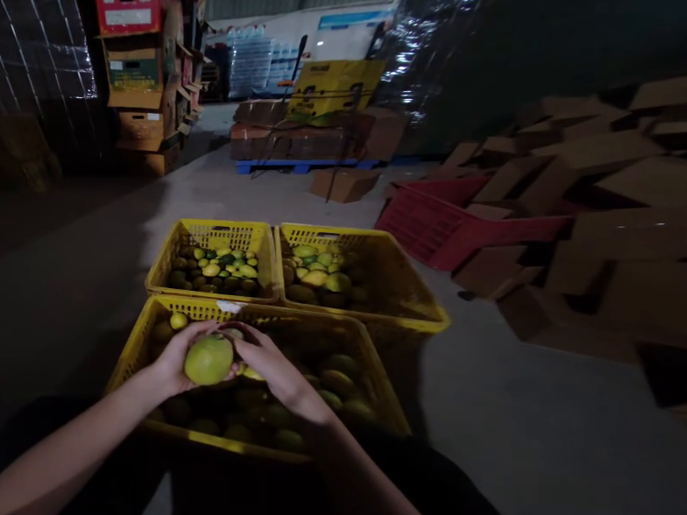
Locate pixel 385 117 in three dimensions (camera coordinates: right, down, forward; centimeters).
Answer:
(25.2, -122.8, 231.4)

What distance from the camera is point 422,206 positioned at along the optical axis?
1.61 m

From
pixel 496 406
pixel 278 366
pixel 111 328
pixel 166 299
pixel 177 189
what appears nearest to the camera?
pixel 278 366

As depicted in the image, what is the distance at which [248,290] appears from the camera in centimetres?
99.2

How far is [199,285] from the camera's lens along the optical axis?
93.8 centimetres

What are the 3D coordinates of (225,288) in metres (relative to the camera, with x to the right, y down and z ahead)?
(-0.355, 0.153, 0.976)

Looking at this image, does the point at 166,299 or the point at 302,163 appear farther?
the point at 302,163

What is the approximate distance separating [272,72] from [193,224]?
872.7 cm

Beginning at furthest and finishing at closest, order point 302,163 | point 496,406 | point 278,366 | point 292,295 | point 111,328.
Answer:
point 302,163
point 496,406
point 292,295
point 111,328
point 278,366

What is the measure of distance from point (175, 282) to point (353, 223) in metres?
1.24

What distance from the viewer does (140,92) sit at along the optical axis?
1372 mm

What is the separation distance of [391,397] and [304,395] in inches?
14.33

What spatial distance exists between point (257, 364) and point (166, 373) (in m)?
0.10

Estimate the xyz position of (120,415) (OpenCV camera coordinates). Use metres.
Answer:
(-0.196, 0.222, 0.226)

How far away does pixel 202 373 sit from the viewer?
0.29 m

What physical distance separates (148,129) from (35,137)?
827 millimetres

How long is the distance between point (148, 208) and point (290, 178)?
114.5 cm

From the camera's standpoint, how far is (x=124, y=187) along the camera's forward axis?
59.84 inches

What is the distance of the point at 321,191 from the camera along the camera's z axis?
83.83 inches

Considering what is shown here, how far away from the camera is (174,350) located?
0.954 feet

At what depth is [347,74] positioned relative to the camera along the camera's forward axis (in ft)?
7.44

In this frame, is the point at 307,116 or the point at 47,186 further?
the point at 307,116
